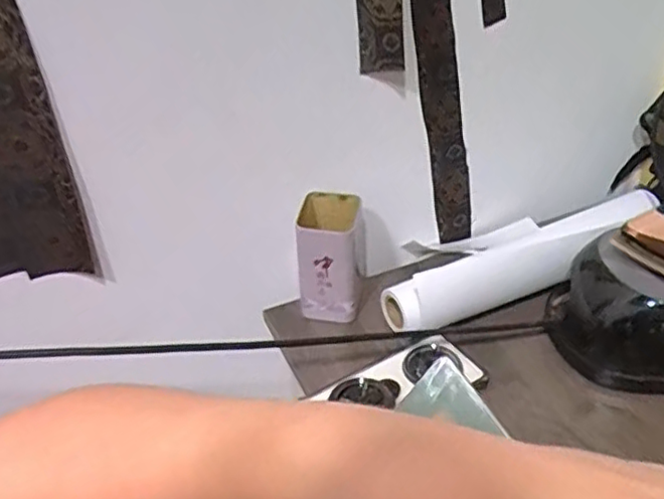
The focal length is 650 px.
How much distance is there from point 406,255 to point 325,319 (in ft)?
0.484

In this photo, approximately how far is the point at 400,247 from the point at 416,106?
0.168m

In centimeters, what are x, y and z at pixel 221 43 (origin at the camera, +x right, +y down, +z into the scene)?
(-10.0, -18.7, 59.2)

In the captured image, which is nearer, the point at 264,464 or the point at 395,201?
the point at 264,464

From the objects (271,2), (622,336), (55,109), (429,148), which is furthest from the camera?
(429,148)

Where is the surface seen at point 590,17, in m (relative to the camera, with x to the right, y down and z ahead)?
(0.277, -0.249, 0.698)

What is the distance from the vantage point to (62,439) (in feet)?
0.820

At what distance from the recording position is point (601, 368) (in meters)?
0.600

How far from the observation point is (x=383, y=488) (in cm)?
14.6

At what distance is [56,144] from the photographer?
55.4 cm

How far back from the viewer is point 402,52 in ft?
2.007

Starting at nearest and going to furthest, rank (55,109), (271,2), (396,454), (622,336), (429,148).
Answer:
(396,454) → (55,109) → (622,336) → (271,2) → (429,148)

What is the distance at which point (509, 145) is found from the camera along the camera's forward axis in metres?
0.750

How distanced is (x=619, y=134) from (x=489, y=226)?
0.194m

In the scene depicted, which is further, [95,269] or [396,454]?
[95,269]

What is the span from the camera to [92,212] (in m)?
0.581

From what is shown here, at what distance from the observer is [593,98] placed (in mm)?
758

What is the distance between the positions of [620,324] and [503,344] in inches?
4.33

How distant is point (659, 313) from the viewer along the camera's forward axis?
1.835 feet

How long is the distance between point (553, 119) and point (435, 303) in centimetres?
27.9

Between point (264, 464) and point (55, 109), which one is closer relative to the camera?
point (264, 464)

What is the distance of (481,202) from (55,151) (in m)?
0.472

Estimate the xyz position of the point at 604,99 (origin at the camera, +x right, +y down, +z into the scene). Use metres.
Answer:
(0.320, -0.177, 0.765)
